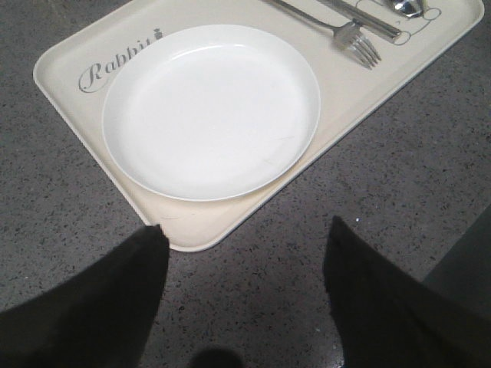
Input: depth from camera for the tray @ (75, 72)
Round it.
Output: 38 cm
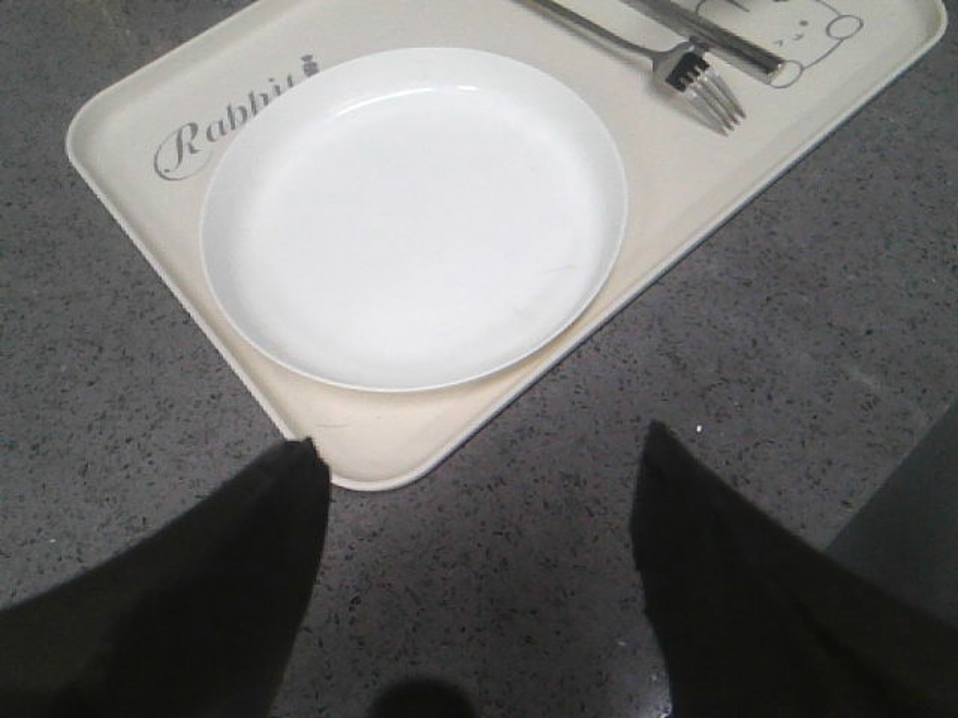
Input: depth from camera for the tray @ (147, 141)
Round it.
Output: 38 cm
